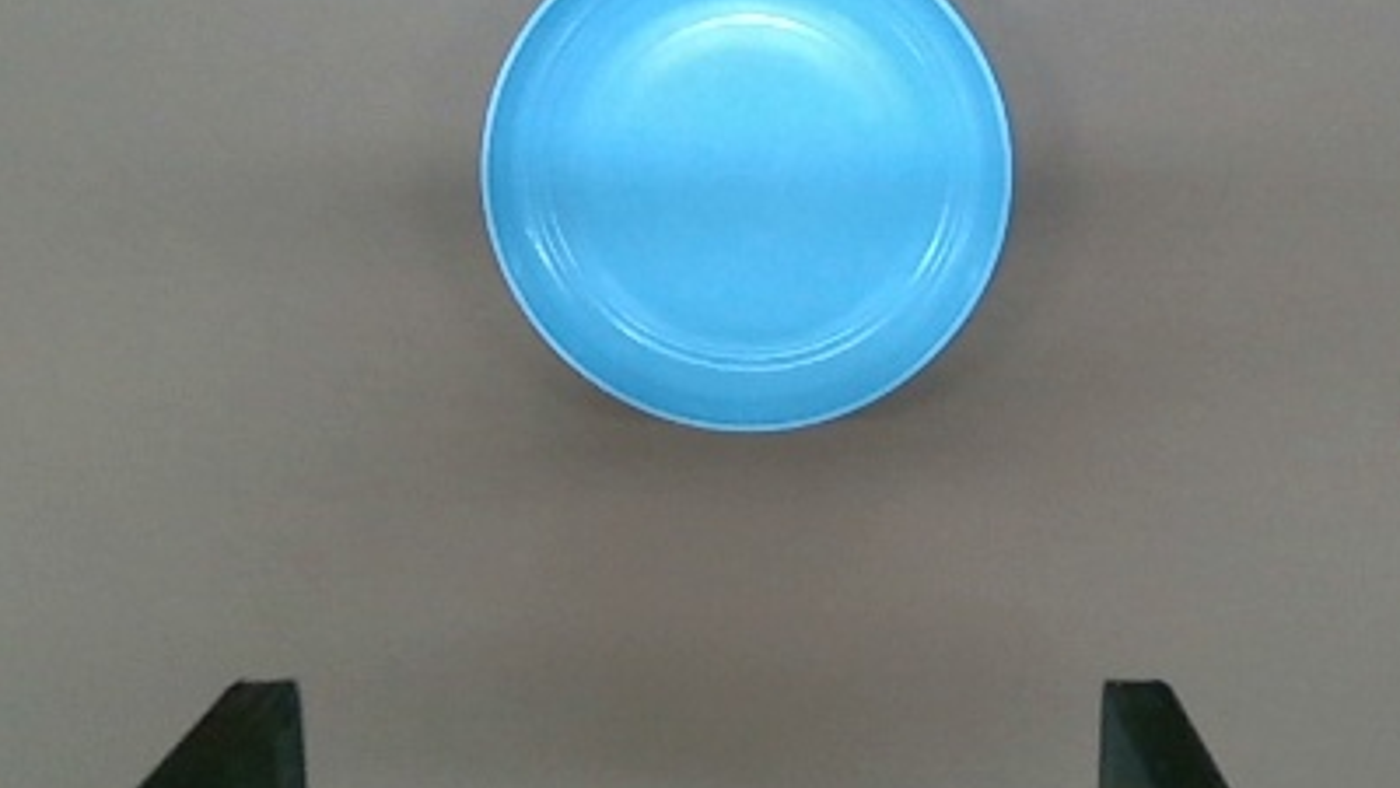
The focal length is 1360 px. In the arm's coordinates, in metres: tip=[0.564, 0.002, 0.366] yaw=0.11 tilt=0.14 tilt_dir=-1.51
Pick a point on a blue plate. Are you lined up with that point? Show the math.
Blue plate: at (747, 127)
Going straight down, the gripper lands at: (770, 139)
Gap right in the image ≈ -0.010 m
Gap up in the image ≈ 0.004 m
Image right, in the arm's axes = (cos(yaw), sin(yaw)) = (cos(0.11), sin(0.11)) = (0.994, 0.110)
Image up, in the arm's axes = (-sin(yaw), cos(yaw)) = (-0.110, 0.994)
Move = gap right × image right + gap up × image up = -0.010 × (0.994, 0.110) + 0.004 × (-0.110, 0.994) = (-0.010, 0.003) m
Goal = tip + move = (0.564, 0.002) + (-0.010, 0.003) = (0.554, 0.005) m
Length of the move = √((-0.010)² + 0.003²) = 0.010 m
Lined up (within 0.02 m)? 0.010 < 0.02, so yes
